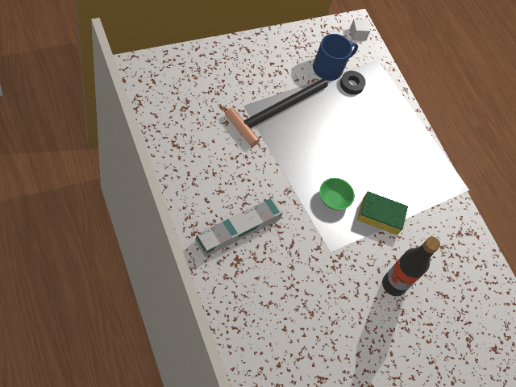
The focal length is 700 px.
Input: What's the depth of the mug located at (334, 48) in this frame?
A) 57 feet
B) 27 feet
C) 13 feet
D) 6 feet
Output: D) 6 feet
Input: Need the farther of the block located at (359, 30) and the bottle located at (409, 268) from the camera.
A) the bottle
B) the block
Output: B) the block
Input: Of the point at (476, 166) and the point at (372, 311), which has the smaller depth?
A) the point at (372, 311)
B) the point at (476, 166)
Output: A) the point at (372, 311)
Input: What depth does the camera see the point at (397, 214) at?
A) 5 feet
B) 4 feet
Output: A) 5 feet
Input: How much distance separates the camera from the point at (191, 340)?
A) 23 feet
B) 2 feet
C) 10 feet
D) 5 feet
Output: D) 5 feet
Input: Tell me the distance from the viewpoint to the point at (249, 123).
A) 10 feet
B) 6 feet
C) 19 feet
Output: B) 6 feet
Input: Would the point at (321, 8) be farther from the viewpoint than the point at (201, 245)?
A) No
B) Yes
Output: B) Yes
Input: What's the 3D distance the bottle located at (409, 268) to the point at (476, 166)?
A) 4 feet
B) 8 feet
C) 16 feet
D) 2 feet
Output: A) 4 feet
